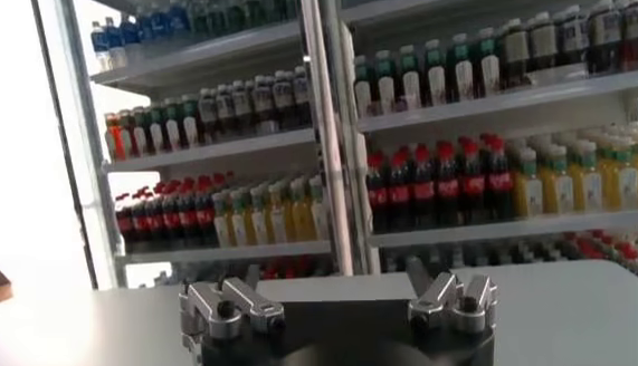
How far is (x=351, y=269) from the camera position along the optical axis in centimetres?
105.9

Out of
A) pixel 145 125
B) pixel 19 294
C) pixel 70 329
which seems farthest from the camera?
pixel 19 294

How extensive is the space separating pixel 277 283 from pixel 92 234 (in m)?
2.083

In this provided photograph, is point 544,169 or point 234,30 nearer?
point 544,169

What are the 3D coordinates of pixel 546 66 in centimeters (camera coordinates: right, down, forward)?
(62.8, -32.2, 100.8)

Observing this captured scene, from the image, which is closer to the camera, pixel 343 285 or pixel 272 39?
pixel 343 285

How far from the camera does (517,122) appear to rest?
4.284 ft

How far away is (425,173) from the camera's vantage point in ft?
3.575

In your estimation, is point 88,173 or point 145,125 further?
point 88,173

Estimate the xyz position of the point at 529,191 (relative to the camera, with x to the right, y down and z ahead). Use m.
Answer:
(0.578, 0.023, 1.004)

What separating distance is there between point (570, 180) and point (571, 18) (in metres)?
0.431

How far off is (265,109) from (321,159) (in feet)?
1.056

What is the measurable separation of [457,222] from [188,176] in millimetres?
1198

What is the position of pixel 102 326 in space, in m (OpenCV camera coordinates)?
(-0.354, 0.234, 0.602)

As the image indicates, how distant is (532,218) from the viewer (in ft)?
3.301

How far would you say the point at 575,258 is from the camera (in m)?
1.032

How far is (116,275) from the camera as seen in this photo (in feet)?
7.292

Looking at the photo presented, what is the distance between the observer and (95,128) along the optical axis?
7.162 feet

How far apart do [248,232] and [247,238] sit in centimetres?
1.9

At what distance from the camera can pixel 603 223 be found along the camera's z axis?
945 millimetres

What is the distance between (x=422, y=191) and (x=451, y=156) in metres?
0.130

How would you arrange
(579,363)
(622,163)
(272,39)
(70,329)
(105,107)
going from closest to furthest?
(579,363) < (70,329) < (622,163) < (272,39) < (105,107)

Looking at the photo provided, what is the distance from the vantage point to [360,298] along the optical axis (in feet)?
1.788
